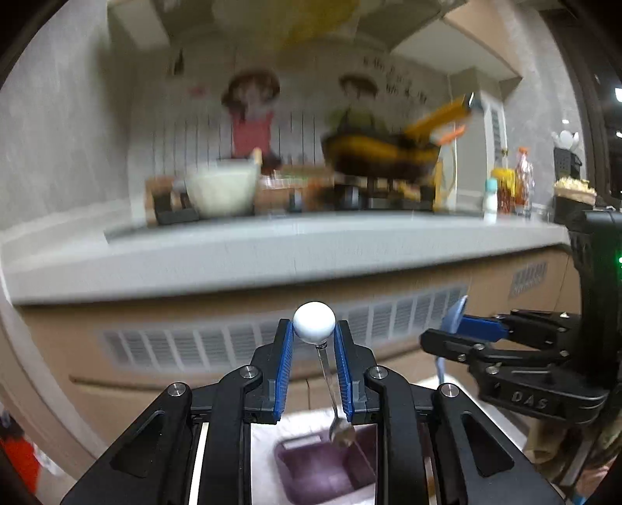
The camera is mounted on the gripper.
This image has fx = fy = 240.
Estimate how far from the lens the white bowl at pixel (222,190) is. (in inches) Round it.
11 in
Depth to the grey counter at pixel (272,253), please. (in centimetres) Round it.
23 cm
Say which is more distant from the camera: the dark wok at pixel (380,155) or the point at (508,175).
the point at (508,175)
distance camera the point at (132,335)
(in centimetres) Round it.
23 cm
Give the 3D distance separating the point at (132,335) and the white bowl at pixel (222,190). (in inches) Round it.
9 in
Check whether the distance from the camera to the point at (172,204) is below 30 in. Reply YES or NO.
YES
